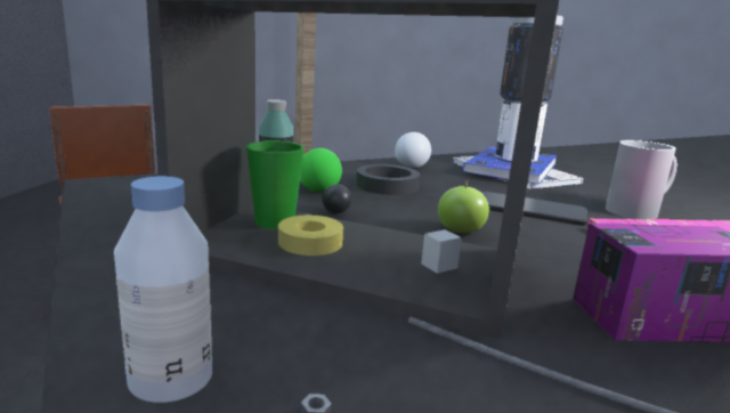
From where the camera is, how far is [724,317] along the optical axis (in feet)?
1.398

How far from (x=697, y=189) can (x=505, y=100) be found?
1.206 ft

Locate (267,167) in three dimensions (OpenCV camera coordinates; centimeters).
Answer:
(-10.7, -4.3, 53.8)

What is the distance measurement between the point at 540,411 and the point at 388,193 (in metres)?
0.473

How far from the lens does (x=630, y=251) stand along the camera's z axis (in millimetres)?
406

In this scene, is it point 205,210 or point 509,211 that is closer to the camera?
point 509,211

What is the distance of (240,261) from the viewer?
1.573 ft

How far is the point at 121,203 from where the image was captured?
25.81 inches

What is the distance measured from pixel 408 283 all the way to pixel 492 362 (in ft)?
0.357

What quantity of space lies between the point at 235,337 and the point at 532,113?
0.898 ft

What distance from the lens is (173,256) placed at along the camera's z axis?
0.931ft

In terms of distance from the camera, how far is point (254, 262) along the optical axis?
48.0 centimetres

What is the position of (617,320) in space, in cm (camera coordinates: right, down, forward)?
(20.2, 9.1, 41.9)

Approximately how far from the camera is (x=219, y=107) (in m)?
0.539

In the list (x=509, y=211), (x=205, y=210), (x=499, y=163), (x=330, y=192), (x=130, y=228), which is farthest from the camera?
(x=499, y=163)

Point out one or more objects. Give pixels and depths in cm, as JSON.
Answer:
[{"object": "block", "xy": [440, 251], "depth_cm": 48.0}, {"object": "ball", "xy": [413, 150], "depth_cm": 91.2}, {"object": "phone", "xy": [542, 209], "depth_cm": 72.7}]

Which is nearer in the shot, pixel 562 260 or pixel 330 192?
pixel 562 260

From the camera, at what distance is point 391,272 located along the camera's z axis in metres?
0.483
